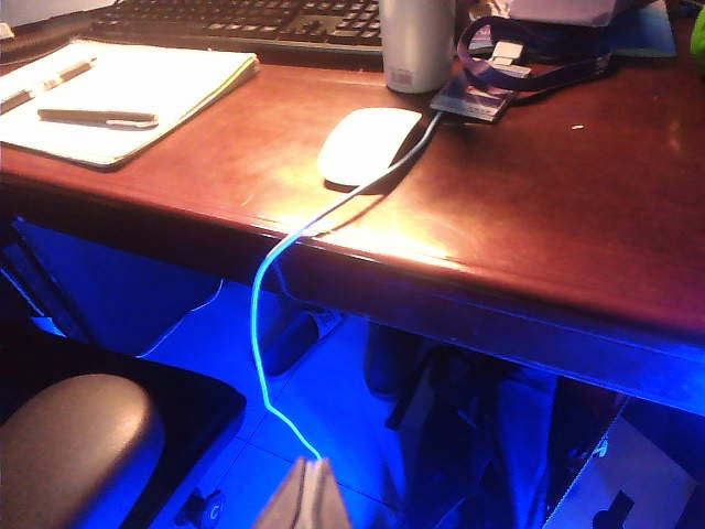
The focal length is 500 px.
1. Determine if the white mouse is positioned left of the end effector. Answer yes or no.
no
2. What's the along-axis gap between the gripper tips and the white mouse? Round it.
about 32 cm
